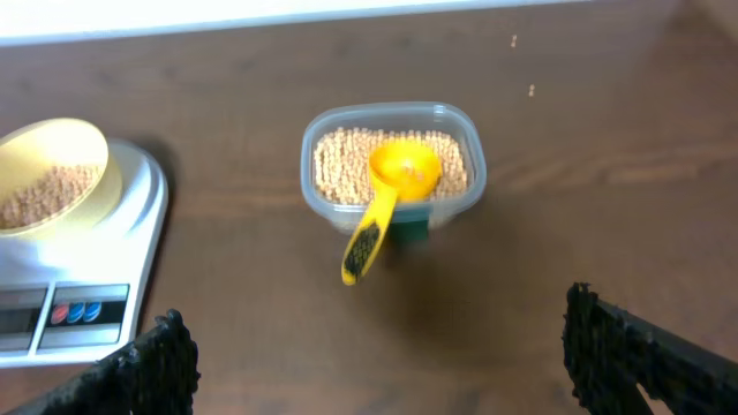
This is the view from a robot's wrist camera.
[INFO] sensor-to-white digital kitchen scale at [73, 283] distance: 32.8 cm
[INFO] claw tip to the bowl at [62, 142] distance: 40.7 cm
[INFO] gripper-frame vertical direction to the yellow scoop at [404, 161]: down
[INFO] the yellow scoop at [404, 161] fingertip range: 26.2 cm
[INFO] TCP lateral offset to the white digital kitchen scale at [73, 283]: 26.0 cm to the left
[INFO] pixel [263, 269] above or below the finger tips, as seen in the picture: above
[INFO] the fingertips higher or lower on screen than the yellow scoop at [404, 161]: lower
